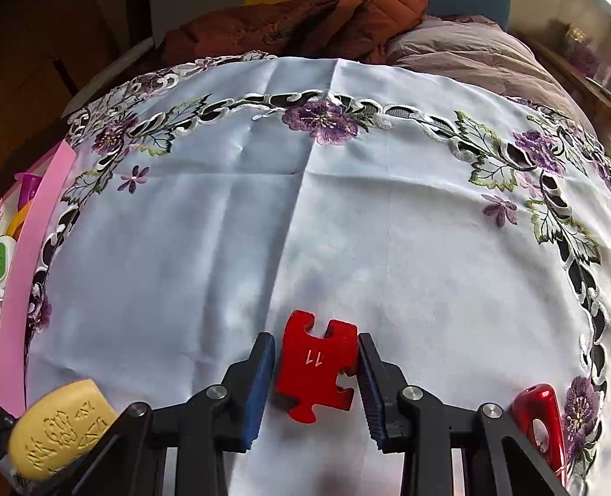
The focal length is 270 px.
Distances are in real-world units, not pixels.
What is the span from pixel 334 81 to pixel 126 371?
277 mm

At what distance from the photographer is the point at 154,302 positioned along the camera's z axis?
0.131m

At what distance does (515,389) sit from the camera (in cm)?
9.5

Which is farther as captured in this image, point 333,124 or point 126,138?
point 126,138

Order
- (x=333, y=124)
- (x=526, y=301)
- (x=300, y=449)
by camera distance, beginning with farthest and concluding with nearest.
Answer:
(x=333, y=124)
(x=526, y=301)
(x=300, y=449)

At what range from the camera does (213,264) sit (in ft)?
0.461

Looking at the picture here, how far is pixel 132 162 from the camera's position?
185 mm

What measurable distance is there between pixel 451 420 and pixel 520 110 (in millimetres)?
326

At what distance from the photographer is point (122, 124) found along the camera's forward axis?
23.8cm

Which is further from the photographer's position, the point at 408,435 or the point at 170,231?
the point at 170,231

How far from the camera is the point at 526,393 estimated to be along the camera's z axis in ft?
0.278

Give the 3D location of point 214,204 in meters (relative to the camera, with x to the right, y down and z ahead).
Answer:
(-0.056, -0.027, 0.160)

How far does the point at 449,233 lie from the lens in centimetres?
14.1

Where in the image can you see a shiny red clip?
(540, 421)

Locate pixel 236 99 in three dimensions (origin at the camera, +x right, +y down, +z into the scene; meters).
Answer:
(-0.064, -0.139, 0.220)

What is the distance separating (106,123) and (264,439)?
0.368m

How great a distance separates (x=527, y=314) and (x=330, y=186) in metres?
0.142

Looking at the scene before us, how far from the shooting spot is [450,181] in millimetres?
159
